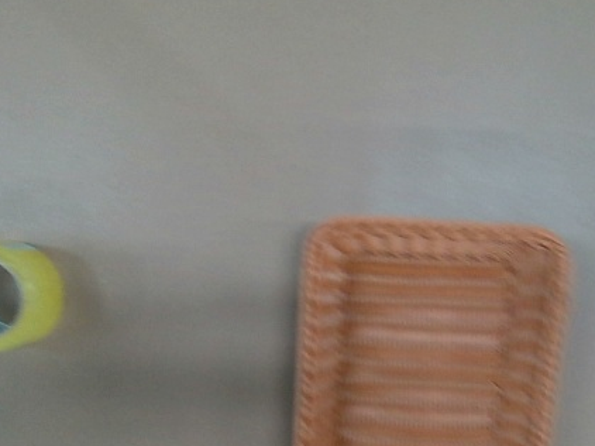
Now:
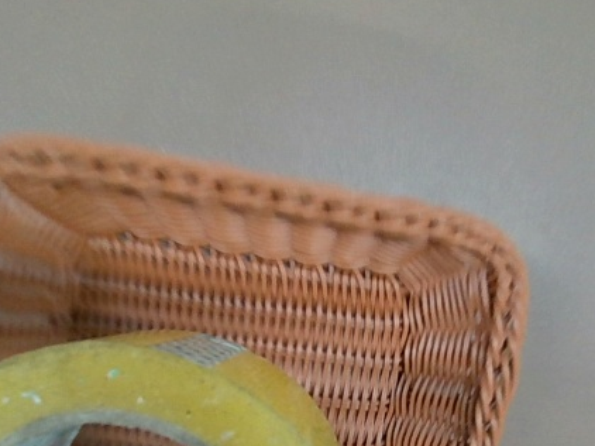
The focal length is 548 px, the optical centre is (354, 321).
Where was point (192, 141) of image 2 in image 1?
[393, 203]
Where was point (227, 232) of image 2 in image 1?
[418, 247]
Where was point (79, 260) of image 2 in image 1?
[346, 267]
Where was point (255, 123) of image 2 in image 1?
[423, 189]
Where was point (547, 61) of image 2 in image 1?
[576, 133]
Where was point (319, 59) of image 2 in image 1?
[453, 153]
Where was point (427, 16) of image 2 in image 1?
[507, 121]
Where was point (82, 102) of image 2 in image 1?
[340, 191]
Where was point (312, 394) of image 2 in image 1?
[463, 323]
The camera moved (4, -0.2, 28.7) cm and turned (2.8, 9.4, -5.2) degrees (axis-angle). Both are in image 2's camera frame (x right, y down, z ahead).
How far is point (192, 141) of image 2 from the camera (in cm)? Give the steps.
In image 1: (393, 203)
Lens distortion: small
Corrected for the turn = (393, 203) rotated by (-2.8, -9.4, 5.2) degrees = (312, 231)
Parallax in x = 312 − 192 = 120 px
Pixels from centre = 312 − 354 = -42 px
Depth = (focal length × move right − pixels from centre × move ahead) / parallax = (548 × 4 − (-42) × 28.7) / 120 = (2192 − (-1205.4)) / 120 = 3397.4 / 120 = 28.3 cm
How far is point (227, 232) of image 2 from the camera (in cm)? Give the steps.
In image 1: (418, 247)
Lens distortion: small
Corrected for the turn = (418, 247) rotated by (-2.8, -9.4, 5.2) degrees = (333, 276)
Parallax in x = 333 − 227 = 106 px
Pixels from centre = 333 − 354 = -21 px
Depth = (focal length × move right − pixels from centre × move ahead) / parallax = (548 × 4 − (-21) × 28.7) / 106 = (2192 − (-602.7)) / 106 = 2794.7 / 106 = 26.4 cm
